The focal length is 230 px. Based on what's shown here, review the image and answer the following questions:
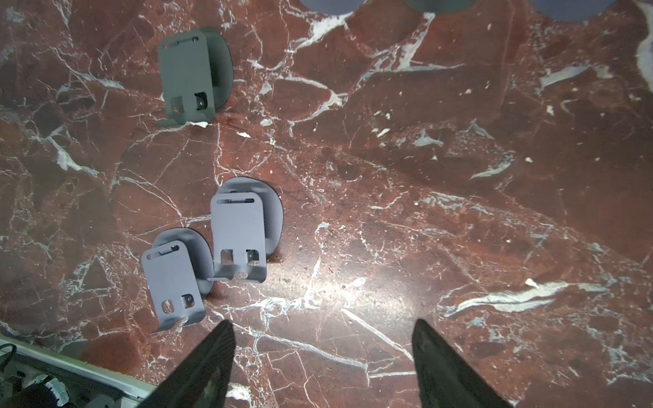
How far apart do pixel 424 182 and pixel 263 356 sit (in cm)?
24.5

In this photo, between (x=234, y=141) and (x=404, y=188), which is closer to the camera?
(x=404, y=188)

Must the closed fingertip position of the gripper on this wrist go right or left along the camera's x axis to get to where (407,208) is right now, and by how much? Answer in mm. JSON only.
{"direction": "right", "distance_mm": 82}

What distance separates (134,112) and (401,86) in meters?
0.297

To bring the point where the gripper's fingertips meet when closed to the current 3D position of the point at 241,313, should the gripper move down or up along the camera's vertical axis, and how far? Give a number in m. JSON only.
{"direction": "down", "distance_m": 0.068}

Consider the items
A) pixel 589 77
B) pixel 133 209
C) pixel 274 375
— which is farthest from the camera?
pixel 133 209

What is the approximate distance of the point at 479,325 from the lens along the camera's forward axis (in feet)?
0.700

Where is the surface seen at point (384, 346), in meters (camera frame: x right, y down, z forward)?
(0.064, 0.137, 0.231)

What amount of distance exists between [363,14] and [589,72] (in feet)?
0.629

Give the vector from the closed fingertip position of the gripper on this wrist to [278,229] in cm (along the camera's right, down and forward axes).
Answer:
(-4.5, -2.3, 14.6)

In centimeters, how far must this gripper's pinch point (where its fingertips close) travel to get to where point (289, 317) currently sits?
17.0

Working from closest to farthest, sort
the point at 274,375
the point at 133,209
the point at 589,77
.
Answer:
1. the point at 589,77
2. the point at 274,375
3. the point at 133,209

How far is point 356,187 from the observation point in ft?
0.739

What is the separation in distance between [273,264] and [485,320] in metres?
0.209

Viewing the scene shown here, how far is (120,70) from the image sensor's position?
0.877 ft

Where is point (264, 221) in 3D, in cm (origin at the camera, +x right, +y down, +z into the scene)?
(-5.6, 1.9, 22.8)

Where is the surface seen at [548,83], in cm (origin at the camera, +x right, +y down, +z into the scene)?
(19.0, -9.1, 19.1)

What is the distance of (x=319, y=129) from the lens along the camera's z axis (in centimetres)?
22.8

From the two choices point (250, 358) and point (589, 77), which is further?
point (250, 358)

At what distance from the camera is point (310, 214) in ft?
0.772

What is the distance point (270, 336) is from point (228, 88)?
0.254 meters

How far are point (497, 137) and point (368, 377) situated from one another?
248 millimetres

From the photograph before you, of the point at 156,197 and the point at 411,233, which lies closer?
the point at 411,233

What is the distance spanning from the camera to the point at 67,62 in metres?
0.281

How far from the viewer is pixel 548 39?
18.9cm

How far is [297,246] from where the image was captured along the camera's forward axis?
24.0 centimetres

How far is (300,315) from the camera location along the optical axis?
245 mm
